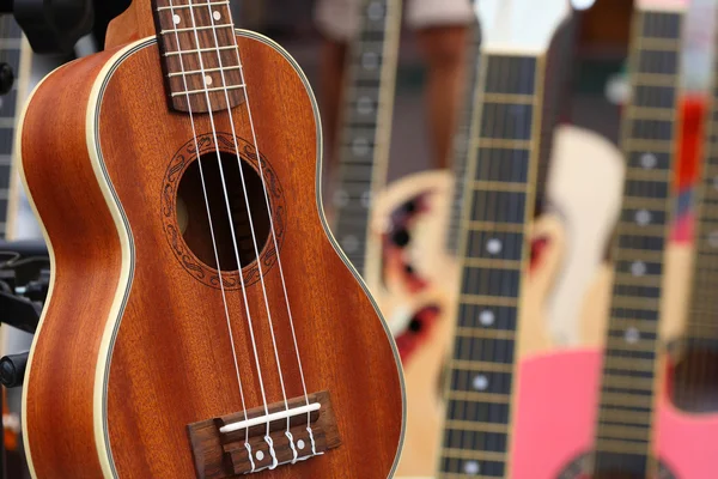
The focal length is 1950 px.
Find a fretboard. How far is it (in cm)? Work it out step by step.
Position in the image: (640, 247)
Edge pixels: (622, 470), (658, 13)
Size in the image = sqrt((658 - 622)**2 + (470 - 13)**2) = 458 px
Physical size ~ 38.0 cm
Distance from the camera = focal length * physical size / size in the image = 1950 * 38.0 / 458 = 161.8 cm
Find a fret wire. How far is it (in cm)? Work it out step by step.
Position in the image: (208, 90)
Edge pixels: (172, 95), (244, 85)
Size in the image = sqrt((244 - 172)**2 + (95 - 85)**2) = 73 px
Physical size ~ 4.1 cm
Distance from the camera = focal length * physical size / size in the image = 1950 * 4.1 / 73 = 109.5 cm
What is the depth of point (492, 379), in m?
1.437
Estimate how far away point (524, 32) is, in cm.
146.3
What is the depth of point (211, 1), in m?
1.137
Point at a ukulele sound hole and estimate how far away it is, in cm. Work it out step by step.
Position in the image: (220, 212)
Edge pixels: (210, 152), (233, 270)
Size in the image = sqrt((233 - 210)**2 + (270 - 152)**2) = 120 px
Physical size ~ 6.9 cm
Distance from the camera = focal length * physical size / size in the image = 1950 * 6.9 / 120 = 112.1 cm
